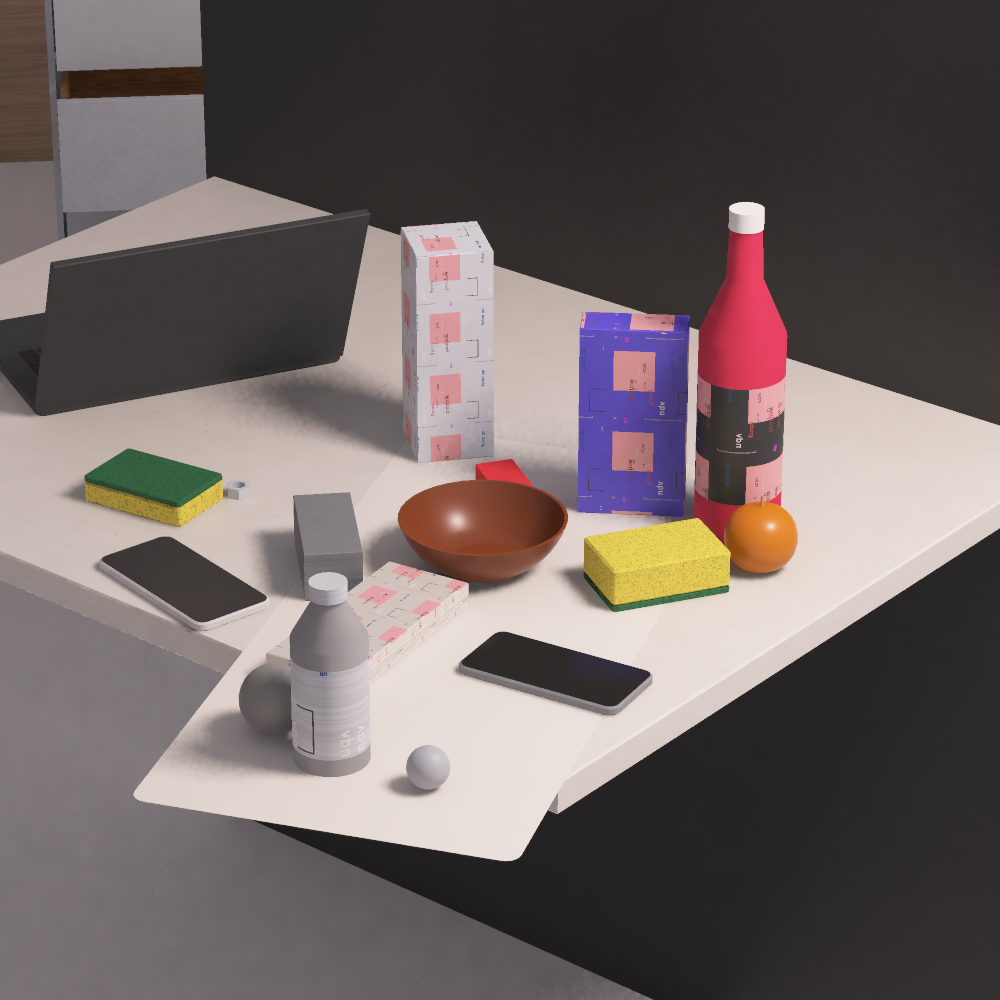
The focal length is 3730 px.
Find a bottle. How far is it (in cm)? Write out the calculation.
Pixel: (740, 383)
Opposite edges: (737, 508), (746, 202)
Size in the image = √((746 − 737)² + (508 − 202)²) = 306 px
Actual size ≈ 27.2 cm
Distance from the camera = focal length × actual size / size in the image = 3730 × 27.2 / 306 = 331.6 cm
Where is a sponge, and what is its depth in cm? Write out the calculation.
Pixel: (153, 487)
Opposite edges: (92, 470), (213, 504)
Size in the image = √((213 − 92)² + (504 − 470)²) = 126 px
Actual size ≈ 11.4 cm
Distance from the camera = focal length × actual size / size in the image = 3730 × 11.4 / 126 = 337.5 cm
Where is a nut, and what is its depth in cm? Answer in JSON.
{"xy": [238, 490], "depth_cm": 332.4}
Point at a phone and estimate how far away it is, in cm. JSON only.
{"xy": [556, 673], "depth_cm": 302.6}
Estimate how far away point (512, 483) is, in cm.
325.6
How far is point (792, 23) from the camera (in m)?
3.462
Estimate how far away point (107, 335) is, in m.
3.438
